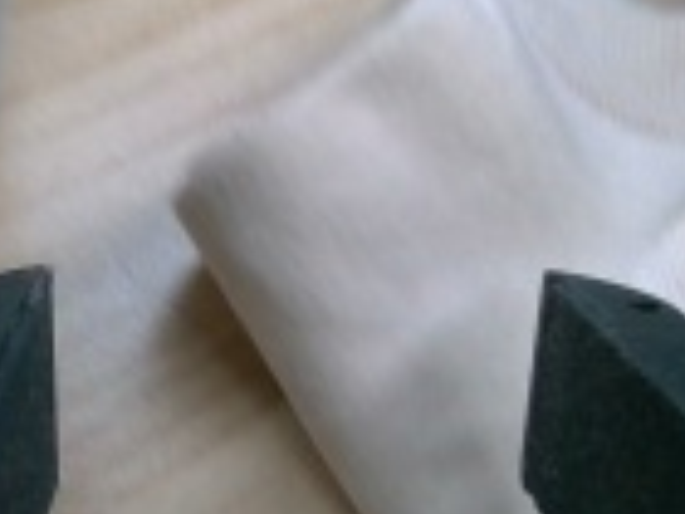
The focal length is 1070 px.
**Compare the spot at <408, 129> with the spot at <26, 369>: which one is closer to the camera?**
The spot at <26, 369>.

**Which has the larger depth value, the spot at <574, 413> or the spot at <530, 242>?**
The spot at <530, 242>.

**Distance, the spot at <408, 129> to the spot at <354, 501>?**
Around 0.043 m.

